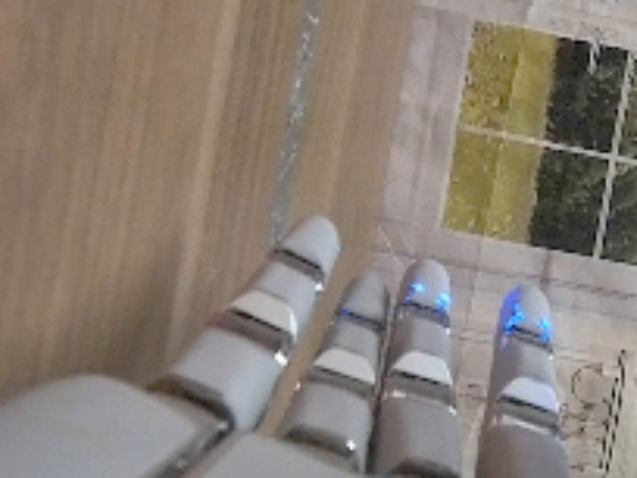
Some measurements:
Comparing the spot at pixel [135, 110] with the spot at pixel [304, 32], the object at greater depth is the spot at pixel [304, 32].
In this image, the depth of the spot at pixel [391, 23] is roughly 469 mm.
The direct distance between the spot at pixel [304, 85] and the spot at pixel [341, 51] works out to 55 mm.
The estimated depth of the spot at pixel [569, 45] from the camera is 528 mm.
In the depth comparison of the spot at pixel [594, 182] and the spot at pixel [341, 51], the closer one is the spot at pixel [341, 51].
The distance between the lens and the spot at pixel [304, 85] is 314 mm.
